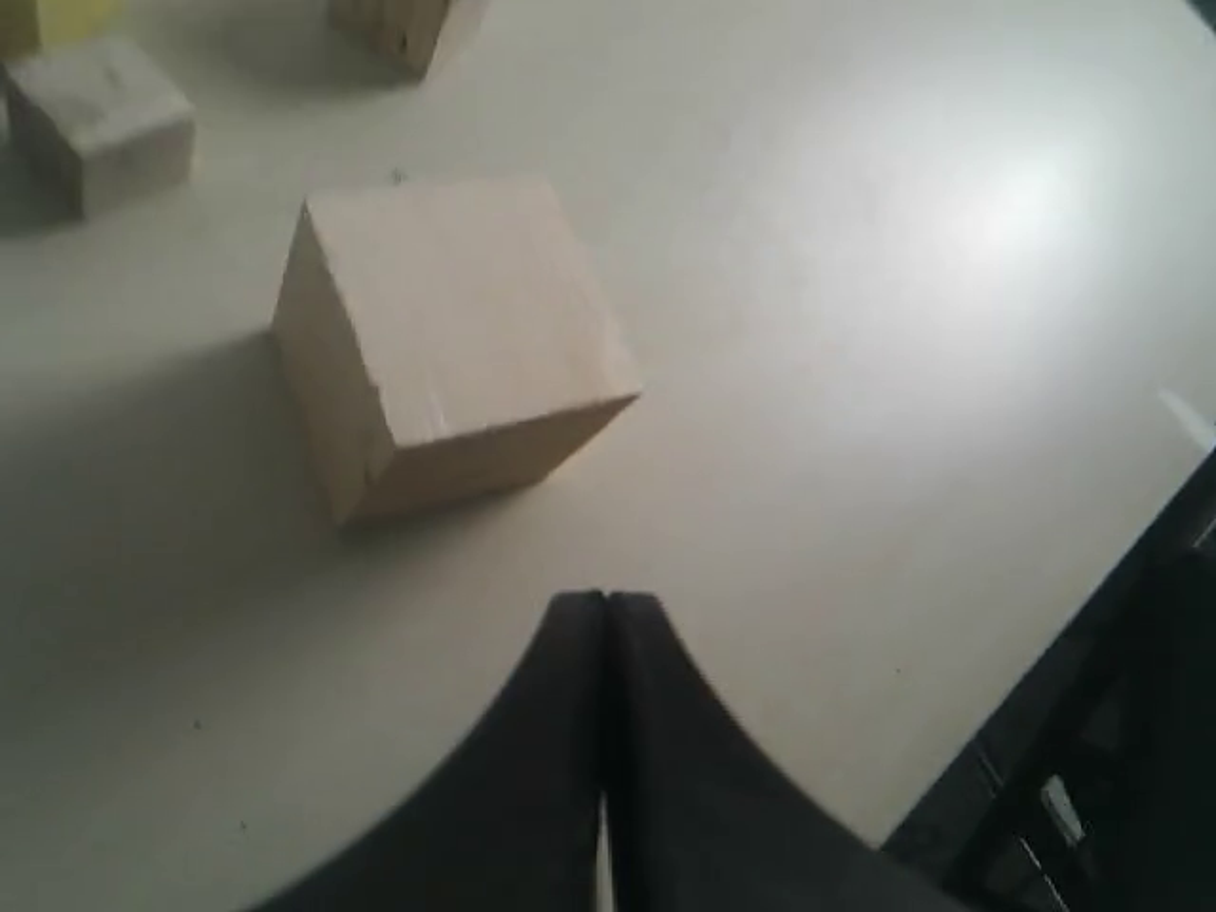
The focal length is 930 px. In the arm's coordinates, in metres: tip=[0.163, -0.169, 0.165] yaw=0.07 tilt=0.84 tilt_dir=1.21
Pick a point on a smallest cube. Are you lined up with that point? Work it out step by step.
Smallest cube: pixel (99, 122)
Spot straight below the gripper: (338, 737)
Gap right in the image ≈ -0.094 m
Gap up in the image ≈ 0.175 m
Image right, in the arm's axes = (cos(yaw), sin(yaw)) = (cos(0.07), sin(0.07)) = (0.998, 0.070)
Image up, in the arm's axes = (-sin(yaw), cos(yaw)) = (-0.070, 0.998)
Move = gap right * image right + gap up * image up = -0.094 * (0.998, 0.070) + 0.175 * (-0.070, 0.998) = (-0.106, 0.168) m
New position = tip + move = (0.163, -0.169) + (-0.106, 0.168) = (0.057, -0.001) m
Length of the move = sqrt((-0.106)^2 + 0.168^2) = 0.199 m
Lined up (within 0.02 m)? 0.199 >= 0.02, so no
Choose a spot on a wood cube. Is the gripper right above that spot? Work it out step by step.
Wood cube: pixel (458, 360)
Spot straight below the gripper: (338, 737)
Gap right in the image ≈ 0.008 m
Gap up in the image ≈ 0.093 m
Image right, in the arm's axes = (cos(yaw), sin(yaw)) = (cos(0.07), sin(0.07)) = (0.998, 0.070)
Image up, in the arm's axes = (-sin(yaw), cos(yaw)) = (-0.070, 0.998)
Move = gap right * image right + gap up * image up = 0.008 * (0.998, 0.070) + 0.093 * (-0.070, 0.998) = (0.001, 0.093) m
New position = tip + move = (0.163, -0.169) + (0.001, 0.093) = (0.164, -0.076) m
Length of the move = sqrt(0.001^2 + 0.093^2) = 0.093 m
Lined up (within 0.02 m)? 0.093 >= 0.02, so no
